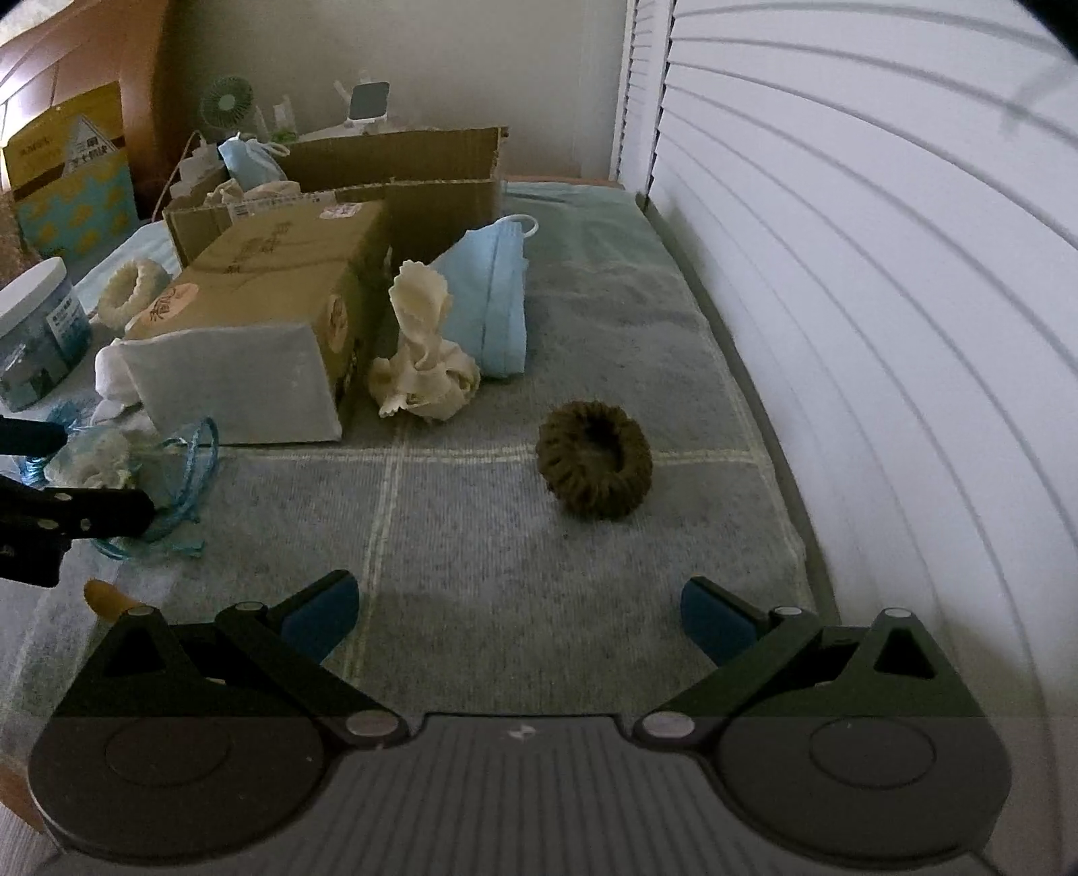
Tell me whether the dark brown scrunchie at x=597, y=469 needs to go down or up in the image to reach the blue face mask.
Up
Estimate the width of the dark brown scrunchie at x=597, y=469: is it below 2 centimeters?
No
Is the dark brown scrunchie at x=597, y=469 sitting left or right of the cream ruffled scrunchie at x=422, y=358 in the photo?
Right
Express, in the camera's frame, the shift needed to bring the cream ruffled scrunchie at x=422, y=358 to the location of the blue face mask at x=489, y=304: left/right, up/down, forward/back.
Right 2.0 centimeters, up 3.3 centimeters and forward 4.2 centimeters
